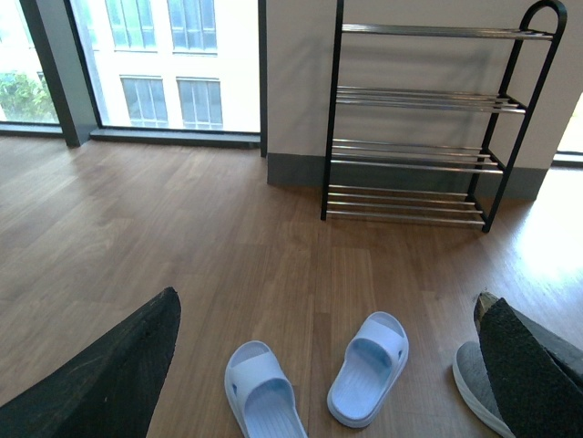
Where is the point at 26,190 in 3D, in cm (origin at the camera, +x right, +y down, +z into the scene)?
(-93.0, -11.8, 126.8)

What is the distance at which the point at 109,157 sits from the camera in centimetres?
152.7

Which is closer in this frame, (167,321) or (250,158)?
(167,321)

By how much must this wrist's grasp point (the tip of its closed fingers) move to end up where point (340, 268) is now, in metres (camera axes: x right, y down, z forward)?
(0.112, 0.089, 0.791)

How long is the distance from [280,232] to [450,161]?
2.047 ft

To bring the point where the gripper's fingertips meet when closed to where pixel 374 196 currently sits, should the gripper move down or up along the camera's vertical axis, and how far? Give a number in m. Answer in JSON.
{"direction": "up", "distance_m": 0.110}

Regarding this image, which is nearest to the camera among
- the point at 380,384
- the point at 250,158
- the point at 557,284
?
the point at 380,384

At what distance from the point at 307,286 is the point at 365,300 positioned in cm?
13.5

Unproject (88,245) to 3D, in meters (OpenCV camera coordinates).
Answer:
(-0.554, 0.058, 0.990)

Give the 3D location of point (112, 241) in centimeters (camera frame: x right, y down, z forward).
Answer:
(-49.6, 4.9, 100.6)

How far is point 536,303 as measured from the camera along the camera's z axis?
79.9cm

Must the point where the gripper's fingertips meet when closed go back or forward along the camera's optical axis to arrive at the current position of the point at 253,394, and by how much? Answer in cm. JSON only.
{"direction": "forward", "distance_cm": 48.6}

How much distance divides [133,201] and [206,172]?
303mm

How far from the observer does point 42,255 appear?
3.129ft

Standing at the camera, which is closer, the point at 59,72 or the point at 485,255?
the point at 485,255

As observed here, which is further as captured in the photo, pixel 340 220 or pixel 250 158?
pixel 250 158

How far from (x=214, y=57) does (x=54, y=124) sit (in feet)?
3.043

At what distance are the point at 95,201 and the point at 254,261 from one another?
0.651 m

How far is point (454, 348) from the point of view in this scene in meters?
0.709

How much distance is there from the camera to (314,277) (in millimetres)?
864

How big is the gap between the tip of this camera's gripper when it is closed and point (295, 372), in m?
0.617

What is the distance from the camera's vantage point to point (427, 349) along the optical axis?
2.318ft

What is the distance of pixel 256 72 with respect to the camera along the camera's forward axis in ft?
5.473

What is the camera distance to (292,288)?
0.835 meters

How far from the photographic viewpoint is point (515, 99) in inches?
43.24

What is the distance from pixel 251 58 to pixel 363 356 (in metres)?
1.425

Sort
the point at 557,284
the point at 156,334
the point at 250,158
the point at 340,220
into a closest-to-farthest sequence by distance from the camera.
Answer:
the point at 156,334, the point at 557,284, the point at 340,220, the point at 250,158
